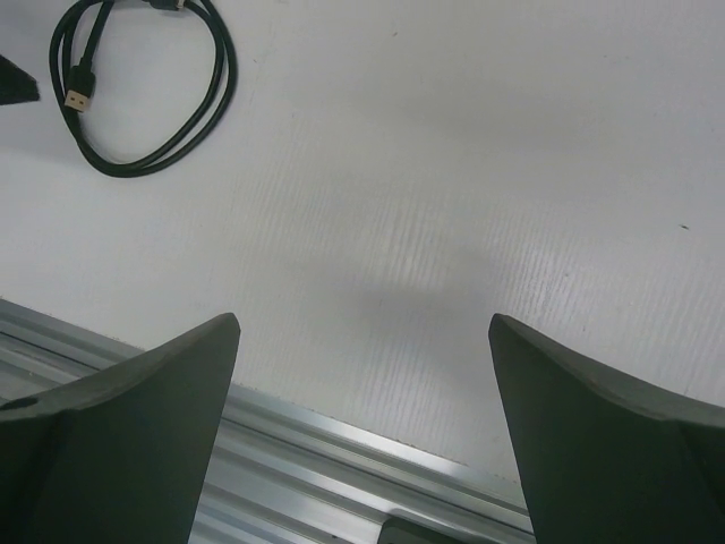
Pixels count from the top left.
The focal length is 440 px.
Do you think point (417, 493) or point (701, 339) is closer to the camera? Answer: point (701, 339)
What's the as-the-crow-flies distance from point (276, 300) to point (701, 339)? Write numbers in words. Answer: twenty-six centimetres
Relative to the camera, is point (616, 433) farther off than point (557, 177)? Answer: no
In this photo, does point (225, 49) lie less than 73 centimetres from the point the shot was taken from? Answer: yes
